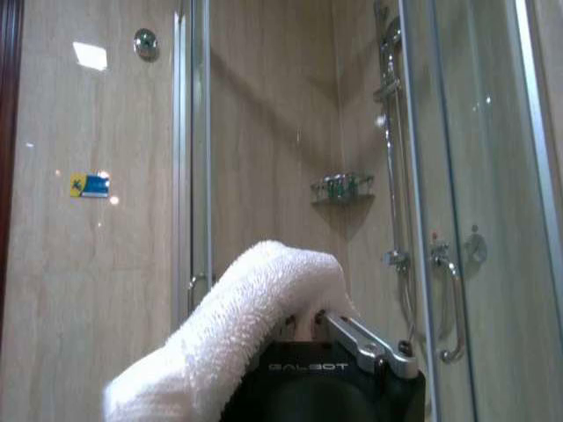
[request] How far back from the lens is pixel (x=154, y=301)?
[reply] approx. 1.037 metres
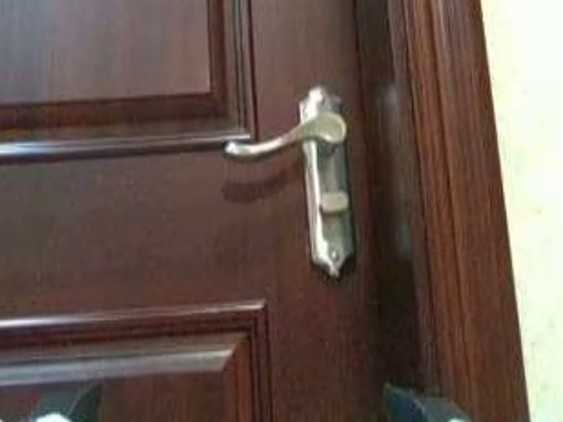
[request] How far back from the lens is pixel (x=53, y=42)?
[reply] approx. 0.593 metres
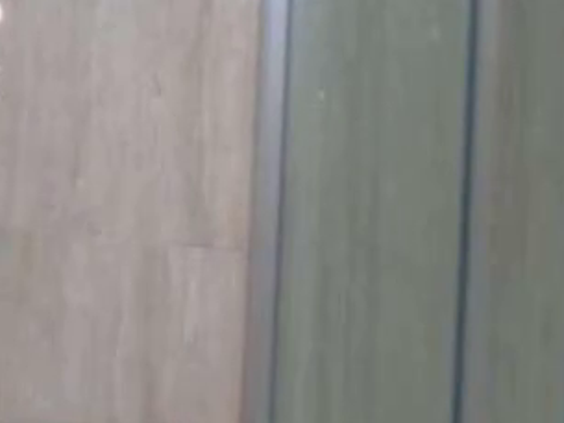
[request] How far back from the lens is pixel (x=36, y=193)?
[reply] approx. 0.711 metres
